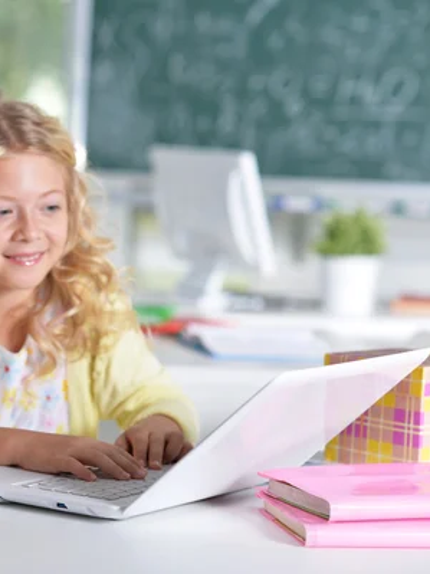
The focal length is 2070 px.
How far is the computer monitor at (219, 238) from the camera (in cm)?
417.2
